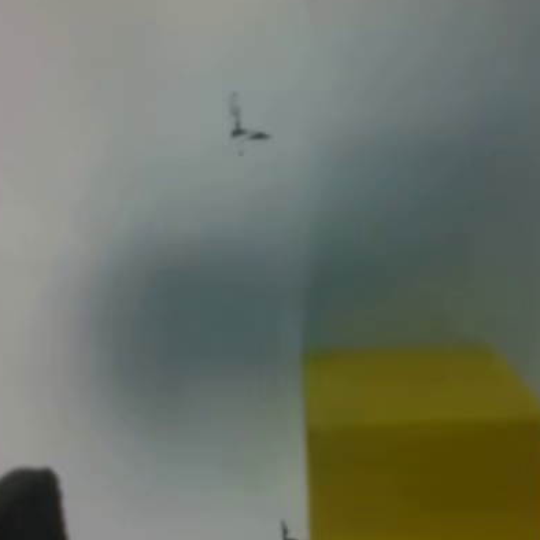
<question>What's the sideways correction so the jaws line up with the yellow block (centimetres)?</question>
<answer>right 1.1</answer>
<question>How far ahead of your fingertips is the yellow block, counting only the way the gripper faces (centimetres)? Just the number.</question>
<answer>0.9</answer>
